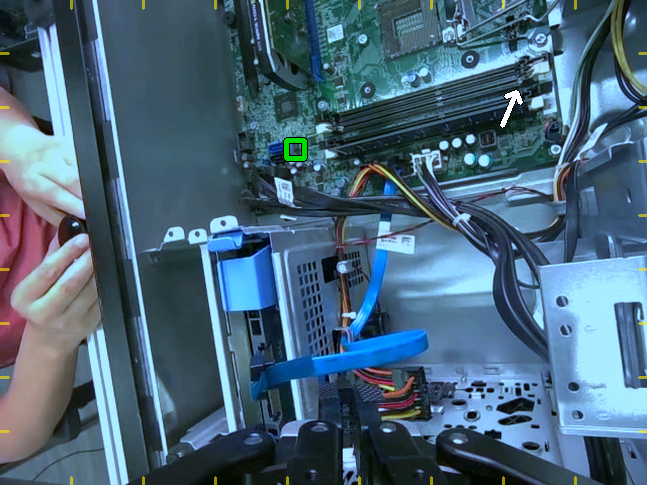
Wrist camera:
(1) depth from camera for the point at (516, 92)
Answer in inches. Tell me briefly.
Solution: I'd say 10.3 inches.
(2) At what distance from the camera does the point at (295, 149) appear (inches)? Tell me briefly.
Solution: Depth: 13.2 inches.
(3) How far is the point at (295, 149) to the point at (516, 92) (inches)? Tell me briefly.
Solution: Close to 6.6 inches.
